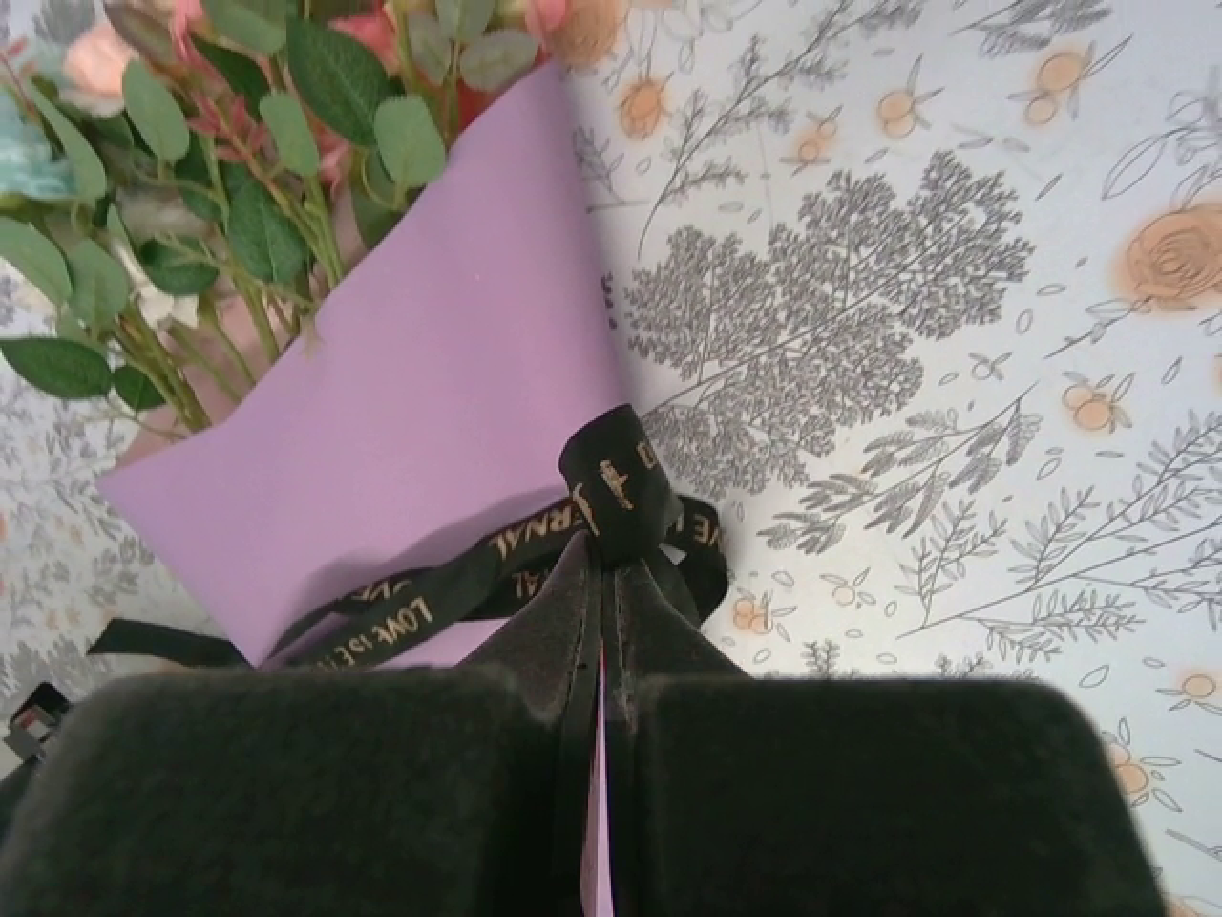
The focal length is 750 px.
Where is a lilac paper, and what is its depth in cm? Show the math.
Pixel: (401, 440)
Opposite edges: (334, 292), (540, 507)
Size in the image = √((540 − 334)² + (507 − 292)²) = 298 px
Actual size ≈ 12.2 cm
Distance = focal length × actual size / size in the image = 750 × 12.2 / 298 = 30.7 cm
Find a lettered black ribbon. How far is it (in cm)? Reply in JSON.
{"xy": [621, 501], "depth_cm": 13.4}
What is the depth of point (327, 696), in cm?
3.4
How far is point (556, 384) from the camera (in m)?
0.288
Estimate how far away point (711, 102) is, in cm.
27.5
